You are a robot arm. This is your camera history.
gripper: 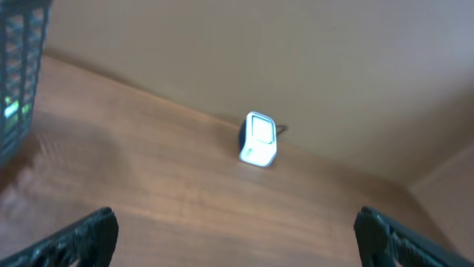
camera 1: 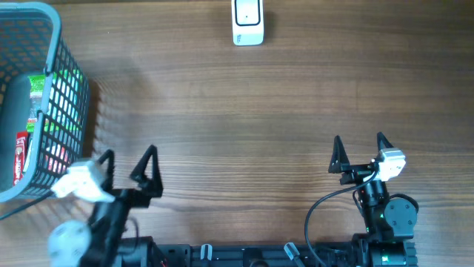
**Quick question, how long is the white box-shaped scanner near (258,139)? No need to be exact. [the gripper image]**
15 cm

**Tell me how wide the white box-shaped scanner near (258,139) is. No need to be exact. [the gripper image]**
10 cm

